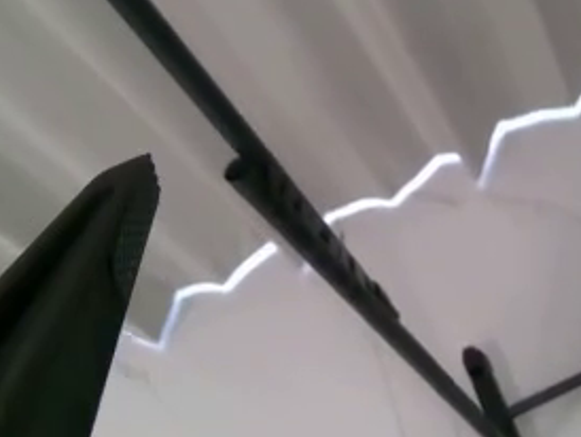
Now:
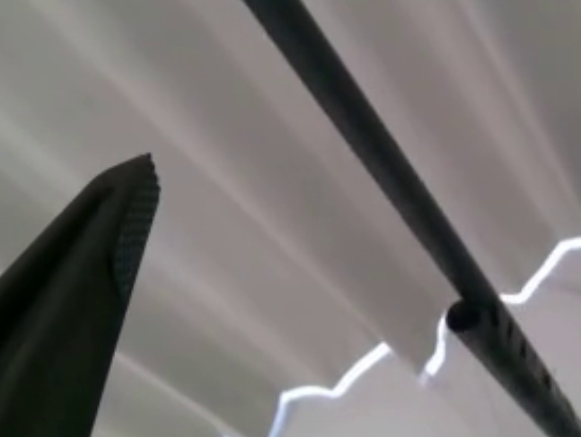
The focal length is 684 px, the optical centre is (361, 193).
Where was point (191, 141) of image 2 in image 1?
[75, 40]
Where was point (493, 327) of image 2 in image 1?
[263, 180]
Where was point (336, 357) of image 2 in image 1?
[226, 256]
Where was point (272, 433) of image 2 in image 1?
[166, 327]
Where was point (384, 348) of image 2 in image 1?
[271, 248]
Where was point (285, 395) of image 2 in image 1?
[180, 292]
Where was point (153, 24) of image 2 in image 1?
out of view
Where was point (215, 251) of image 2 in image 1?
[103, 150]
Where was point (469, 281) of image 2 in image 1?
[244, 142]
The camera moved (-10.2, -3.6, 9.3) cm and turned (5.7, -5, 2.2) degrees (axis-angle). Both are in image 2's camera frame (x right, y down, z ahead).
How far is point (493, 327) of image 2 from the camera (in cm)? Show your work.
Same point in image 1: (263, 180)
Lens distortion: small
Without the rotation = (263, 180) rotated by (-5.7, 5, -2.2) degrees = (324, 251)
Shift in x = 324 − 493 = -169 px
Pixels from centre = 324 − 361 = -37 px
Depth = (focal length × move right − pixels from centre × move ahead) ÷ shift = (684 × (-10.2) − (-37) × 9.3) ÷ (-169) = (-6976.8 − (-344.1)) ÷ (-169) = -6632.7 ÷ (-169) = 39.2 cm
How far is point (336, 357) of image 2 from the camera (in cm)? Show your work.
Same point in image 1: (226, 256)
Lens distortion: small
Without the rotation = (226, 256) rotated by (-5.7, 5, -2.2) degrees = (289, 328)
Shift in x = 289 − 336 = -47 px
Pixels from centre = 289 − 361 = -72 px
Depth = (focal length × move right − pixels from centre × move ahead) ÷ shift = (684 × (-10.2) − (-72) × 9.3) ÷ (-47) = (-6976.8 − (-669.6)) ÷ (-47) = -6307.2 ÷ (-47) = 134.2 cm
